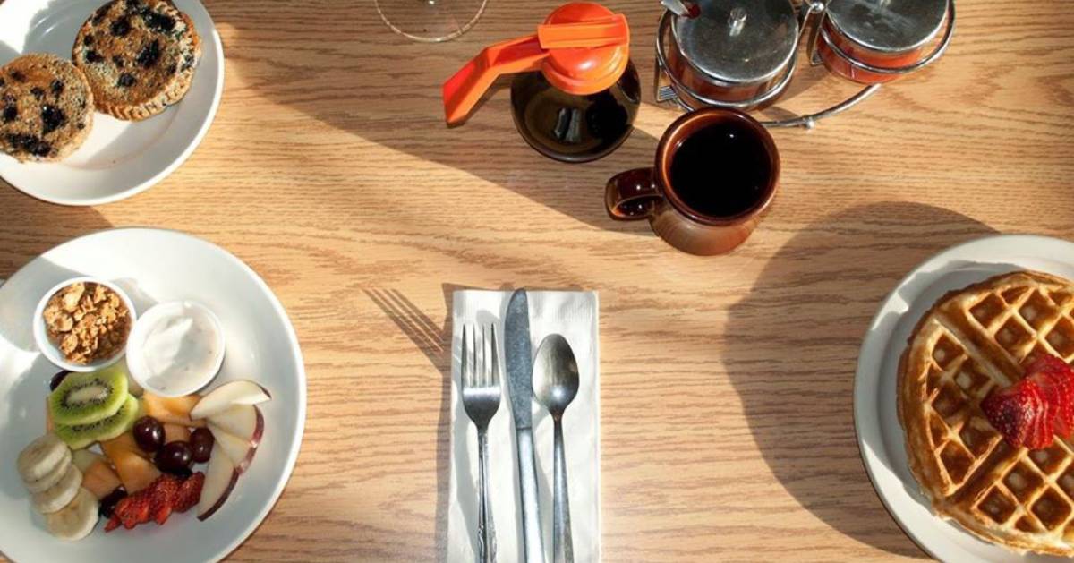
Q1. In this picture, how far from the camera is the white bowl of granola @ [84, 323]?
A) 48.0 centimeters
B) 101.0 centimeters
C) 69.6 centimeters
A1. B)

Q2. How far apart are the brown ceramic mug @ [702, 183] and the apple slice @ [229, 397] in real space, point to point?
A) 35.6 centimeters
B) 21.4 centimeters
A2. A)

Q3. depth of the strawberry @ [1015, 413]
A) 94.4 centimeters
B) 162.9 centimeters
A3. A)

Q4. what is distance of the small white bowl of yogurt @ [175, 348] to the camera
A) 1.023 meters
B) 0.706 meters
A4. A)

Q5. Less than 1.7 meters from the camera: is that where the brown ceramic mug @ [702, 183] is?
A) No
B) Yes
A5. B)

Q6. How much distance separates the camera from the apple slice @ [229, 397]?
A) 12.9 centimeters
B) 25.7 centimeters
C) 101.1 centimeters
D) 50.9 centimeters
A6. C)

